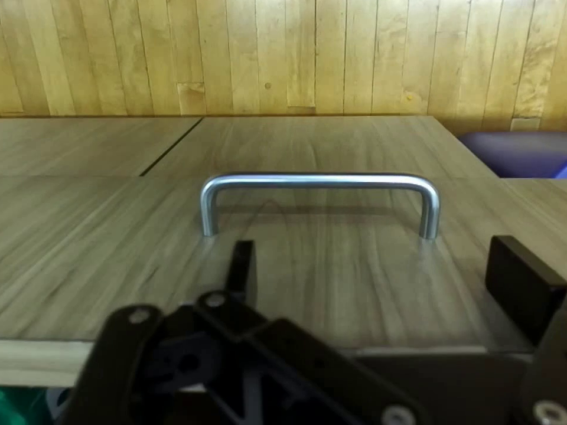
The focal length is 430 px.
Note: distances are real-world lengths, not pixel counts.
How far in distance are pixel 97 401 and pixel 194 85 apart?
0.886m

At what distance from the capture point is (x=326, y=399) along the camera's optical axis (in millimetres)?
73

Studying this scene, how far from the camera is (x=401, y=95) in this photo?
0.881 metres

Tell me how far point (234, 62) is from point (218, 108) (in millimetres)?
101

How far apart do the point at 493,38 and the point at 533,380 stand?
2.975 feet

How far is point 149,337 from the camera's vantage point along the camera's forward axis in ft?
0.324

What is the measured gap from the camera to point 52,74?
91.0 cm

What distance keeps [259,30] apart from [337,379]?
862mm

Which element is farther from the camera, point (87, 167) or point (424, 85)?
point (424, 85)

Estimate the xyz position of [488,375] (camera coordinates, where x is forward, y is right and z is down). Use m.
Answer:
(0.087, 0.042, 0.033)

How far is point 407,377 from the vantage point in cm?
8.7

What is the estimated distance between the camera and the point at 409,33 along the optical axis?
0.830m

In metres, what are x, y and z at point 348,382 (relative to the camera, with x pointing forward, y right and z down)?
(0.077, 0.012, 0.030)

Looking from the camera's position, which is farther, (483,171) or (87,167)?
(87,167)

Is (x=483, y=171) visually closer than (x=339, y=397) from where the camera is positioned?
No

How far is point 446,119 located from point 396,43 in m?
0.191

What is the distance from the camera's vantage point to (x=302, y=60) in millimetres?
865

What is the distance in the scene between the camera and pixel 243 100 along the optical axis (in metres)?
0.906

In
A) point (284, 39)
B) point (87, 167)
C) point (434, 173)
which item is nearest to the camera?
point (434, 173)

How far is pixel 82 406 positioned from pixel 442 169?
1.686 feet

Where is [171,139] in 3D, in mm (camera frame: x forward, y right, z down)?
(694, -180, -118)

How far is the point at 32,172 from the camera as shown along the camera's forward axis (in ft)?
1.821

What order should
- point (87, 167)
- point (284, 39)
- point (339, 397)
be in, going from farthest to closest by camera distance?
point (284, 39) → point (87, 167) → point (339, 397)
